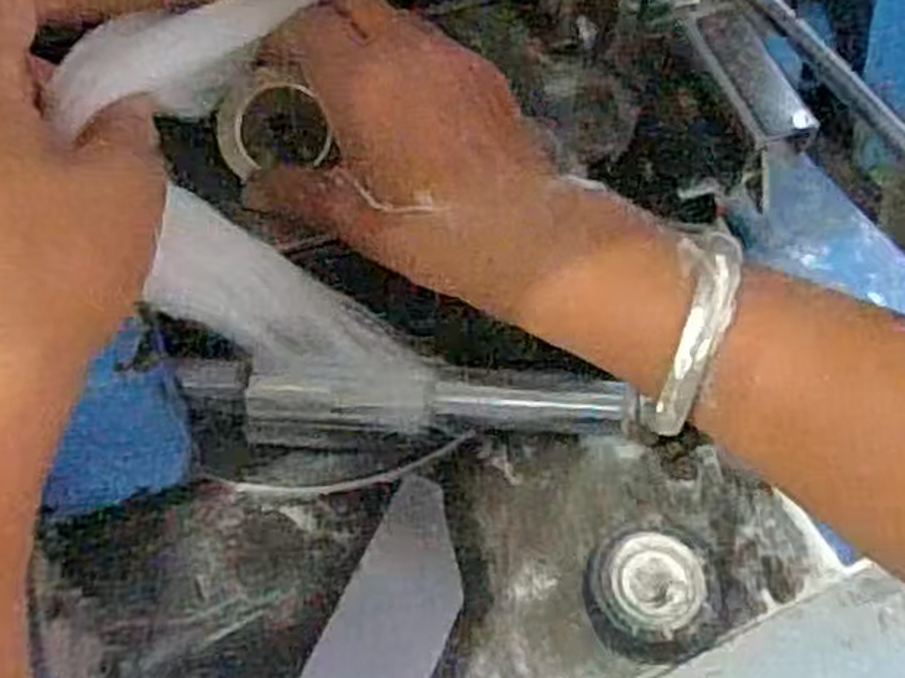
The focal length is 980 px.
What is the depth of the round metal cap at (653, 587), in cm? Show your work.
Edge pixels: (584, 597), (724, 597)
Real size ≈ 5.2 cm
Apparent size = 724 - 584 = 140 px
Depth = focal length · real size / apparent size = 980 · 5.2 / 140 = 36.4 cm
